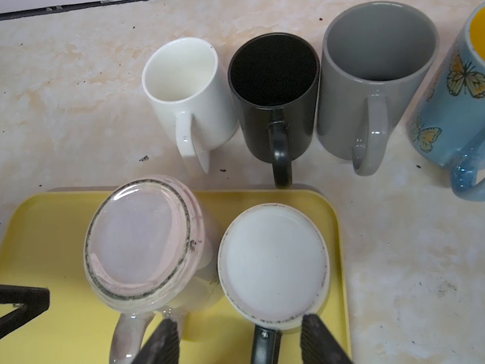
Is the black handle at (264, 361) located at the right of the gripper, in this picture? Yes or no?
Yes
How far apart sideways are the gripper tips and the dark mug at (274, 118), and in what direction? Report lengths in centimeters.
3.4 centimeters to the right to line up with the dark mug at (274, 118).
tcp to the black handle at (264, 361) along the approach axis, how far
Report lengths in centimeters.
4.8 centimeters forward.
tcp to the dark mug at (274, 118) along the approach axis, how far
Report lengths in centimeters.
16.5 centimeters from the fingertips.
